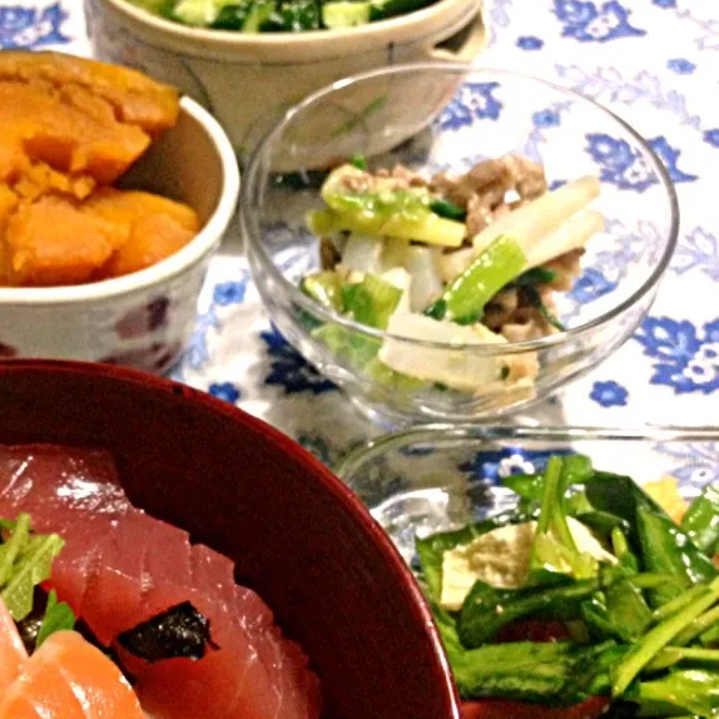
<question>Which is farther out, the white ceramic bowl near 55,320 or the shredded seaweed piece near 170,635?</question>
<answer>the white ceramic bowl</answer>
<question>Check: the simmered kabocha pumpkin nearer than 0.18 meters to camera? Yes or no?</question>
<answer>no</answer>
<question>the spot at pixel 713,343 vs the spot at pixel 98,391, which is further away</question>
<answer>the spot at pixel 713,343</answer>
